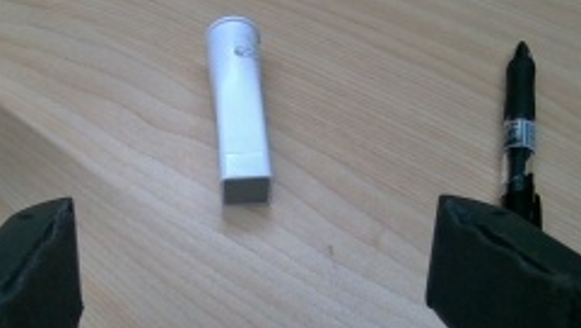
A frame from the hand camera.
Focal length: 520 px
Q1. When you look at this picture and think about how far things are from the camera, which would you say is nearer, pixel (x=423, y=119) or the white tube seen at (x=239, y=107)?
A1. The white tube seen at (x=239, y=107) is the nearer one.

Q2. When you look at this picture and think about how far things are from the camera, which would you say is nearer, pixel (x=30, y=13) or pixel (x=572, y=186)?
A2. Pixel (x=572, y=186) is the nearer one.

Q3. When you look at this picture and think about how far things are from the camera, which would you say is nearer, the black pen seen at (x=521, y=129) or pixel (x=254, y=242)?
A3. Pixel (x=254, y=242) is the nearer one.

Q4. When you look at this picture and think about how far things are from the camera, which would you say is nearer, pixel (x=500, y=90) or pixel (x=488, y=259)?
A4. Pixel (x=488, y=259) is the nearer one.

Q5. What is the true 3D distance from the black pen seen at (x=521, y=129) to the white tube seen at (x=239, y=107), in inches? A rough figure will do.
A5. Somewhere around 5 inches.

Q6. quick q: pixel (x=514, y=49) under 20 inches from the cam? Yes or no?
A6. Yes

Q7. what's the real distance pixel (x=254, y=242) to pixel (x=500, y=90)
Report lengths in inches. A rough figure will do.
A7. Around 5 inches.

